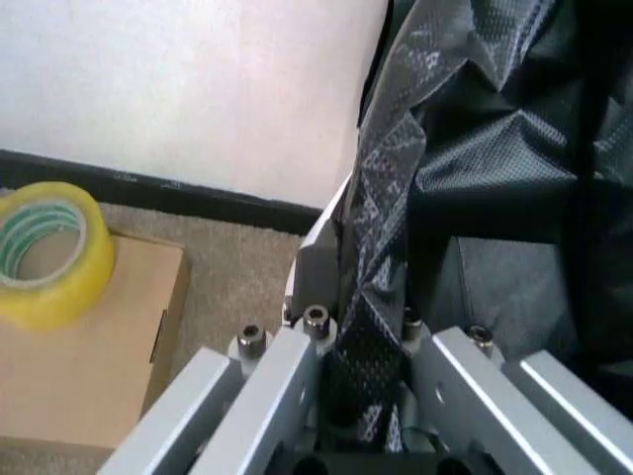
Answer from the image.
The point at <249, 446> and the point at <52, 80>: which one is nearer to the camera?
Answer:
point at <249, 446>
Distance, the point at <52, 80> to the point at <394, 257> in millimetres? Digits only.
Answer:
453
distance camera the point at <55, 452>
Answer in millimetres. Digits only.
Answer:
332
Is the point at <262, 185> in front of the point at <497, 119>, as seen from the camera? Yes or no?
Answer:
No
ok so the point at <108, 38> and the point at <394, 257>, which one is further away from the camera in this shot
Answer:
point at <108, 38>
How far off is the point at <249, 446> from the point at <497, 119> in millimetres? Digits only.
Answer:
109
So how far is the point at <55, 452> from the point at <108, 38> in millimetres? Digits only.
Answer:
331
